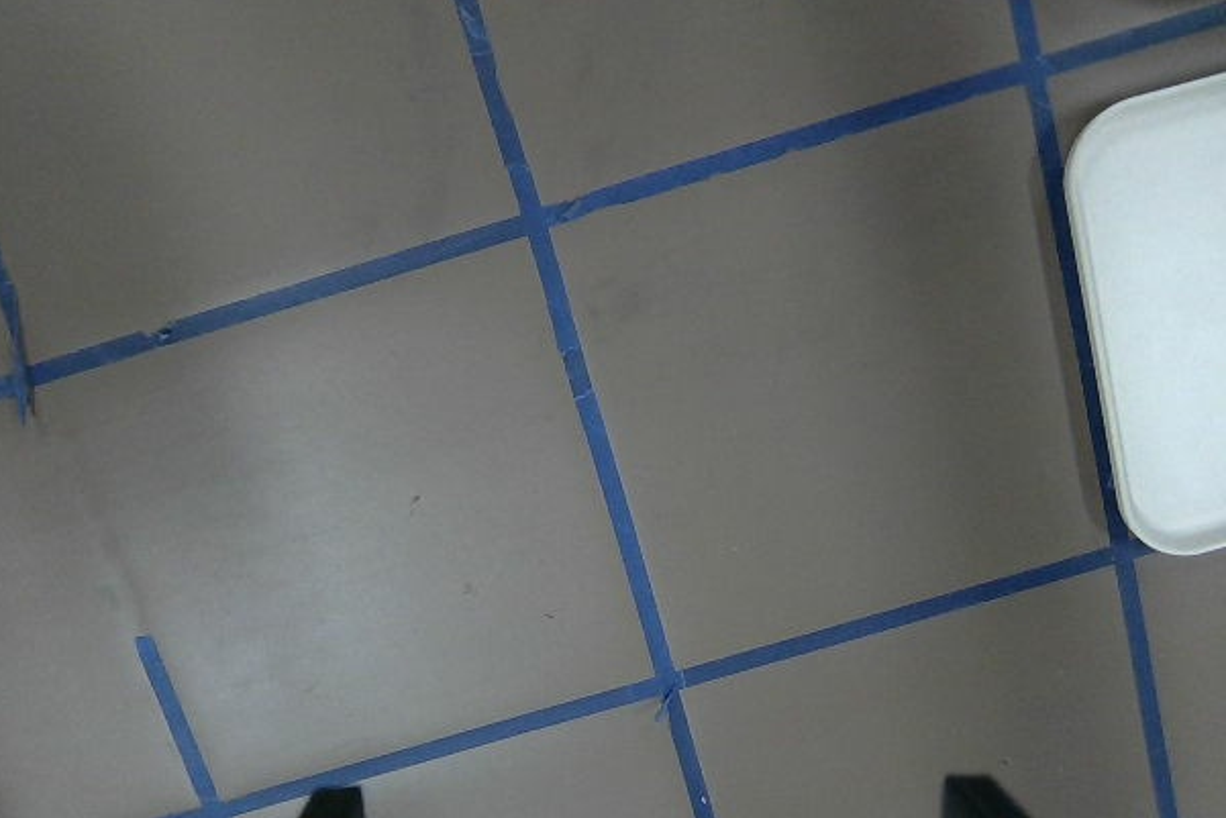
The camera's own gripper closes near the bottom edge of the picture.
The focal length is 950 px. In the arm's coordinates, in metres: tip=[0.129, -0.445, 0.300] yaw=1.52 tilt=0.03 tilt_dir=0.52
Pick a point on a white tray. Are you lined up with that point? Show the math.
White tray: at (1147, 166)
Going straight down, the gripper lands at: (593, 495)
Offset right in the image ≈ 0.261 m
Offset up in the image ≈ 0.149 m
Image right, in the arm's axes = (cos(yaw), sin(yaw)) = (cos(1.52), sin(1.52)) = (0.051, 0.999)
Image up, in the arm's axes = (-sin(yaw), cos(yaw)) = (-0.999, 0.051)
Move = offset right * image right + offset up * image up = 0.261 * (0.051, 0.999) + 0.149 * (-0.999, 0.051) = (-0.136, 0.268) m
Target = tip + move = (0.129, -0.445) + (-0.136, 0.268) = (-0.007, -0.177) m
Distance to move = sqrt((-0.136)^2 + 0.268^2) = 0.301 m
Lined up (within 0.02 m)? 0.301 >= 0.02, so no
